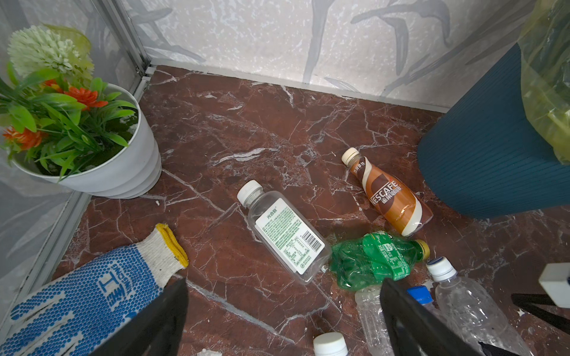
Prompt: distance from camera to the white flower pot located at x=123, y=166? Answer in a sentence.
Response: The distance from the camera to the white flower pot located at x=123, y=166 is 23.8 cm.

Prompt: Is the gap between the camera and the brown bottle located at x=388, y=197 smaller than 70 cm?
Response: yes

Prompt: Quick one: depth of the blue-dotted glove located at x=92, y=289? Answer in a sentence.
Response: The blue-dotted glove located at x=92, y=289 lies at roughly 25.9 cm from the camera.

